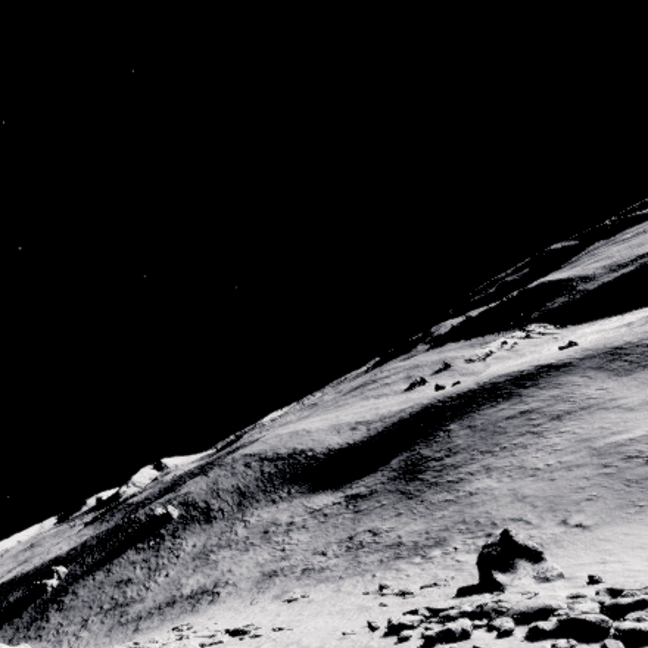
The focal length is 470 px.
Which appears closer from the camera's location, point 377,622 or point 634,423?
point 377,622

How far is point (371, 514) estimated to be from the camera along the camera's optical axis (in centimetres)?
5079

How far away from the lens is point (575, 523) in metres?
26.4

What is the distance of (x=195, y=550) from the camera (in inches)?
2727

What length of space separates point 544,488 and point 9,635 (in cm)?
7812

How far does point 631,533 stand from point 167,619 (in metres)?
45.3

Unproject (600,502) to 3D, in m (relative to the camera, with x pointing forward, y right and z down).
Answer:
(27.47, 15.76, 10.60)

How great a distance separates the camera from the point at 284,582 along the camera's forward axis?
42.0 metres

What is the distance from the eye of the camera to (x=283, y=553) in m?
52.5

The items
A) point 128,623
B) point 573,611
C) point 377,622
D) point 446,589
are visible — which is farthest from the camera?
point 128,623

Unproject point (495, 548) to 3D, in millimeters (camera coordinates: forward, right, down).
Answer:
(21994, 8059, 10865)

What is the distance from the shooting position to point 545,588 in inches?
723

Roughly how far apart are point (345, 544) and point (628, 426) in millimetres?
27075

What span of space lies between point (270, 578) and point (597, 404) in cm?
3810

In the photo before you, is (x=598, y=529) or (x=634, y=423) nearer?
(x=598, y=529)

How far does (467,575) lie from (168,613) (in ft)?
131

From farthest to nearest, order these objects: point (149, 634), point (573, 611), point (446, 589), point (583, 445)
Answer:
point (149, 634)
point (583, 445)
point (446, 589)
point (573, 611)

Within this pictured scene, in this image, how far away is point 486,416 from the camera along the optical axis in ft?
209

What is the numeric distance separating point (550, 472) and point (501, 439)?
53.4ft

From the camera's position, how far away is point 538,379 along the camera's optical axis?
6915cm

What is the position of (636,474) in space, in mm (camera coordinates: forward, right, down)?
(28828, 18510, 9341)

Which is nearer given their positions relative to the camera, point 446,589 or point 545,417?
point 446,589

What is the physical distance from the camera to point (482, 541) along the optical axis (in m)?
29.4
